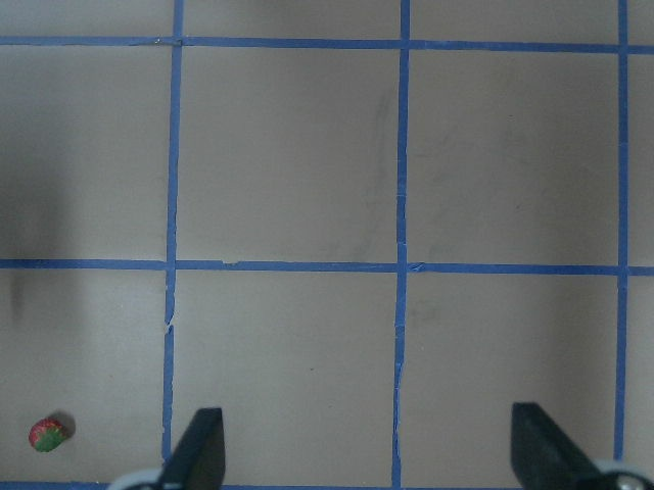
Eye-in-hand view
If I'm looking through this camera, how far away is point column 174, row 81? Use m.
0.503 meters
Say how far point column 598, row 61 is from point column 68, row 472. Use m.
0.710 meters
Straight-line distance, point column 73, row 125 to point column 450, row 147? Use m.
0.400 meters
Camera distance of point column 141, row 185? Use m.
0.501 meters
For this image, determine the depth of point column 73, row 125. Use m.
0.501 meters
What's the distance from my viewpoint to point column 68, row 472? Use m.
0.494 meters
